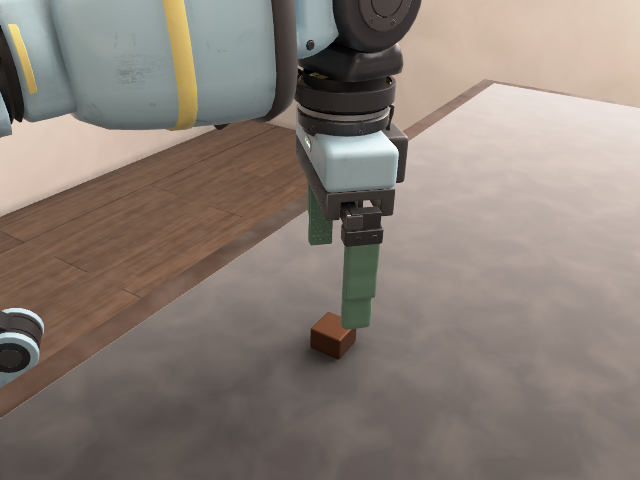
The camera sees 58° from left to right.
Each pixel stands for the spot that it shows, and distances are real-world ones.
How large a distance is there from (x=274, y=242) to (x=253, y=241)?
3.3 cm

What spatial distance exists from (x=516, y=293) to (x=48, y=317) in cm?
162.4

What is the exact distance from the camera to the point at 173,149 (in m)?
3.041

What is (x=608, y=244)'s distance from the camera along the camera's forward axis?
0.674m

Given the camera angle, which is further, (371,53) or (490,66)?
(490,66)

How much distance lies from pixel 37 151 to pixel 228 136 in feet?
3.497

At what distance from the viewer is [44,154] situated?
8.051 feet

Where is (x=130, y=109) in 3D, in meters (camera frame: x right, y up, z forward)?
(-0.088, 0.061, 0.270)

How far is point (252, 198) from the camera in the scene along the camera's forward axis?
2569mm

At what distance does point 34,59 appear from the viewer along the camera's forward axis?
244 millimetres

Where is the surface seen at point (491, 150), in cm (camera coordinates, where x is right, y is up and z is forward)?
(27.2, 14.2, 92.3)

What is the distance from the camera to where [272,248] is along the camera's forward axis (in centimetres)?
64.7

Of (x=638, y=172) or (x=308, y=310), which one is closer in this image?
(x=308, y=310)

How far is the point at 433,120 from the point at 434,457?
30.46 inches

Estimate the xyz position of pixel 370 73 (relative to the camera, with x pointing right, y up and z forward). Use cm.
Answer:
(3.1, 10.4, 36.2)

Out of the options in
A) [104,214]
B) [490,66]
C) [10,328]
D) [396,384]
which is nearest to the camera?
[396,384]

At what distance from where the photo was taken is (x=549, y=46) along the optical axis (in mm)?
2437

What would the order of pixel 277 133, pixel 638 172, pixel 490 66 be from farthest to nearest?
pixel 277 133 > pixel 490 66 > pixel 638 172

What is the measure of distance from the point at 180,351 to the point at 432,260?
0.287 meters

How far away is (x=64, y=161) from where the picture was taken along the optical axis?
254.6cm

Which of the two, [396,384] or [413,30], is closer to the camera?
[396,384]

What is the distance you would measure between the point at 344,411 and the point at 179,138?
2851 millimetres

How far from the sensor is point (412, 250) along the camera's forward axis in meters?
0.651
